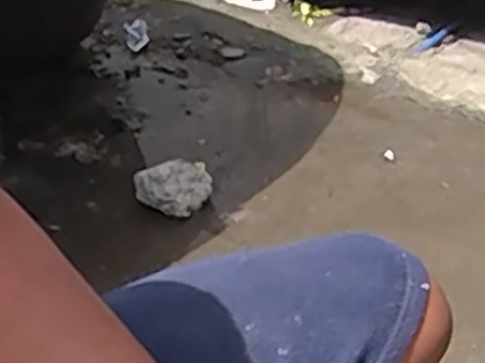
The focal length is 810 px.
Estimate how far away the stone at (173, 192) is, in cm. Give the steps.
Opposite edges: (133, 187), (213, 187)
True span ≈ 13.2 cm
Span in pixels = 213 - 133 = 80 px
Depth = focal length · true span / span in pixels = 810 · 13.2 / 80 = 133.7 cm
